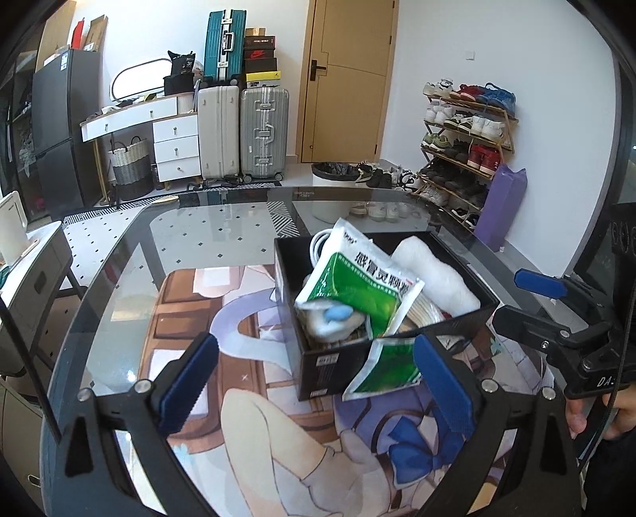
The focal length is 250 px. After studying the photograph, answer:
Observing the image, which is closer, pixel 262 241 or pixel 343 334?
pixel 343 334

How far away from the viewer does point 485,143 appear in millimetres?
1093

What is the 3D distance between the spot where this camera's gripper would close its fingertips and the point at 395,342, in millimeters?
49

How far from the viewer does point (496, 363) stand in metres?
0.198

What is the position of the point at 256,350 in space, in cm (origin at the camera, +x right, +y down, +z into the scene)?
(-5.3, 7.6, 20.2)

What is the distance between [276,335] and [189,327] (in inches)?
3.43

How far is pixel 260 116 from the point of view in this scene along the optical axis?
145.4cm

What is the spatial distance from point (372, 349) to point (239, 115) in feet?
5.932

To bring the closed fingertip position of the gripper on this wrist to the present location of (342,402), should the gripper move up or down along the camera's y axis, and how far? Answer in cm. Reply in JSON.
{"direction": "down", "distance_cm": 7.4}

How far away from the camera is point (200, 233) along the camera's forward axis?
35.0 centimetres

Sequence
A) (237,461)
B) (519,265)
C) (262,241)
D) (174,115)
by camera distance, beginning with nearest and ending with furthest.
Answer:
(237,461), (262,241), (519,265), (174,115)

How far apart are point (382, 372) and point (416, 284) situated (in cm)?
7.4

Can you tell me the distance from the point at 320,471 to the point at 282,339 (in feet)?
0.401

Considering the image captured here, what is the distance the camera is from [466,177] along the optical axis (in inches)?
54.70

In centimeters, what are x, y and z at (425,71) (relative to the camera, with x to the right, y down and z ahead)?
(97.0, -172.5, 151.1)

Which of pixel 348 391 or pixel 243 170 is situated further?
pixel 243 170

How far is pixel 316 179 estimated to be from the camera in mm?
1197

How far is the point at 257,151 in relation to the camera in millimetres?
1613

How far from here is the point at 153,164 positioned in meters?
1.507

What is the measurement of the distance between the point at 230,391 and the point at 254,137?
174.5 centimetres

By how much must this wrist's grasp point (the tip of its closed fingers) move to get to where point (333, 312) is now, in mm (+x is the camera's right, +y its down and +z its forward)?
(11, -4, 23)

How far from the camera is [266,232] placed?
0.370 metres

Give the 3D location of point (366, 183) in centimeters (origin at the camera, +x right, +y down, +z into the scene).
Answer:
(40.9, -66.5, 191.1)

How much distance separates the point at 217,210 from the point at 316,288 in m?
0.343

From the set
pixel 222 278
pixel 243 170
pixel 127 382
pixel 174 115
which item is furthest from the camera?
pixel 243 170

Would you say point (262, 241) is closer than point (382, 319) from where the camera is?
No

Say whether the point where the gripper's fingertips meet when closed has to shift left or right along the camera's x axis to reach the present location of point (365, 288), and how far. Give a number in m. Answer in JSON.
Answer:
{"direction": "right", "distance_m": 0.034}
